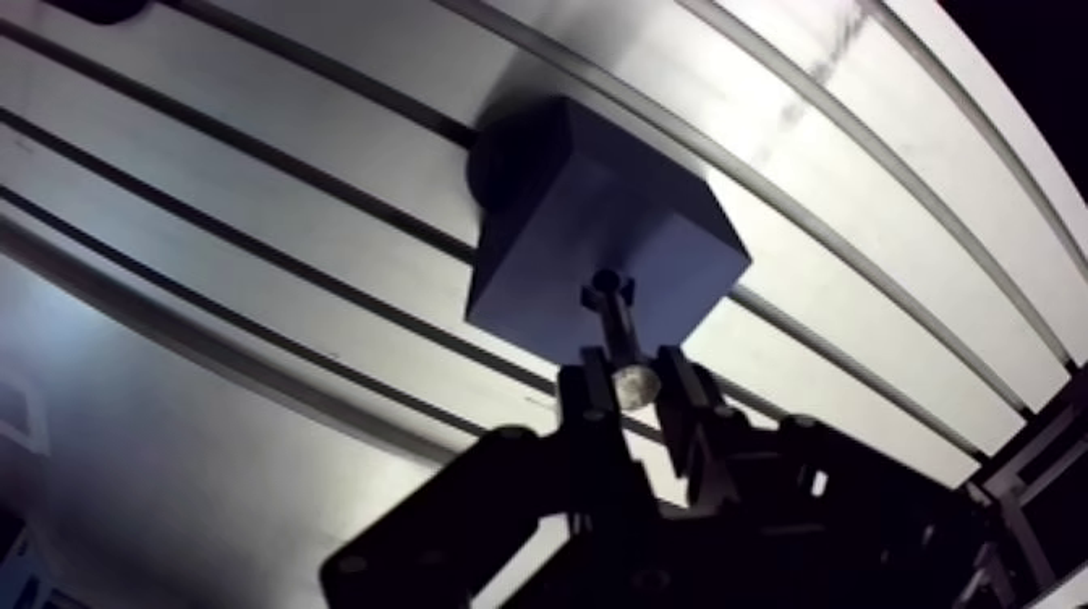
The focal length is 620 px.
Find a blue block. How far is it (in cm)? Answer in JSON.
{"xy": [543, 227], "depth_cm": 20.0}
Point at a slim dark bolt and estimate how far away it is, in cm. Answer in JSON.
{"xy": [612, 332], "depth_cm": 18.3}
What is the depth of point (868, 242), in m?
0.27
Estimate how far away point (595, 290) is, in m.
0.20
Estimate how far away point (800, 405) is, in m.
0.34
